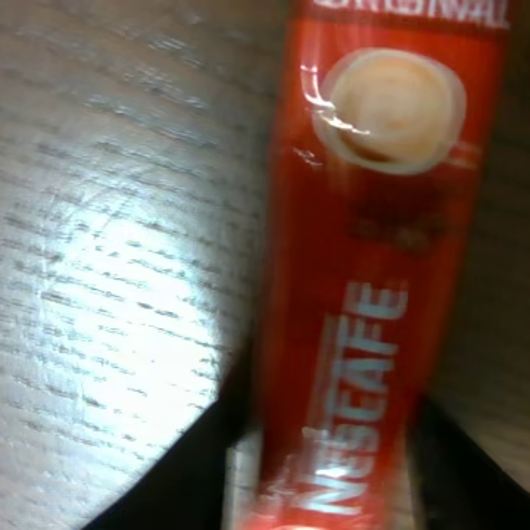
[INFO] required end effector move to reach the red packet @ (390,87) (cm; count right and up and forward as positive): [+1.1, +6.6, -0.8]
